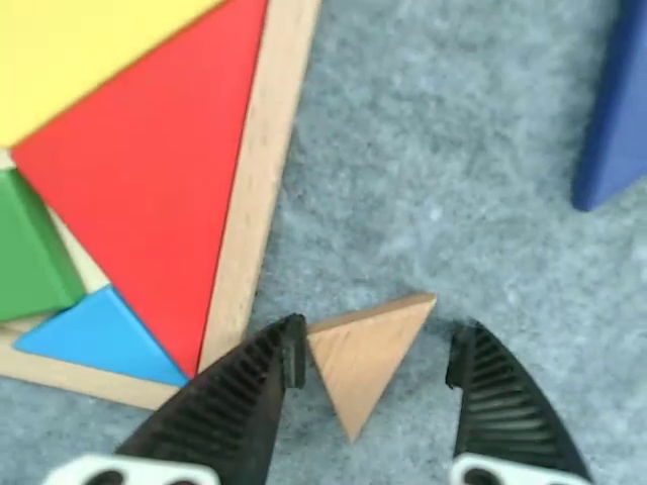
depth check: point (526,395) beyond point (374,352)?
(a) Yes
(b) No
(b)

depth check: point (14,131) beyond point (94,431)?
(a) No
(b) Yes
(a)

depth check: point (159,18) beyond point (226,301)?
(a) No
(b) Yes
(a)

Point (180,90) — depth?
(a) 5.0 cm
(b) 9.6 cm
(b)

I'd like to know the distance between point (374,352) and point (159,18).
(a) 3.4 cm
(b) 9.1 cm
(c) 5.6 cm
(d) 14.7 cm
(b)

